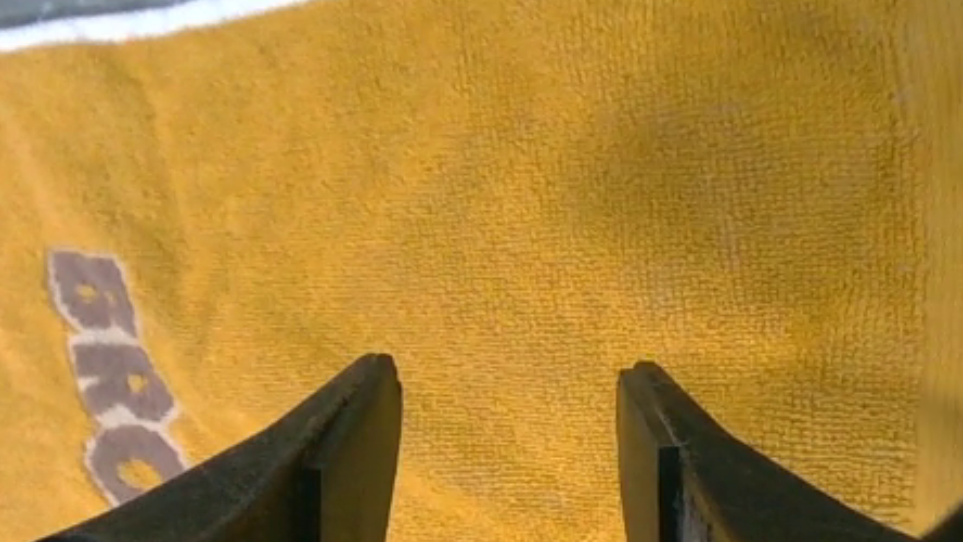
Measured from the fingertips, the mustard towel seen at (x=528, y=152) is 2.1 inches away.
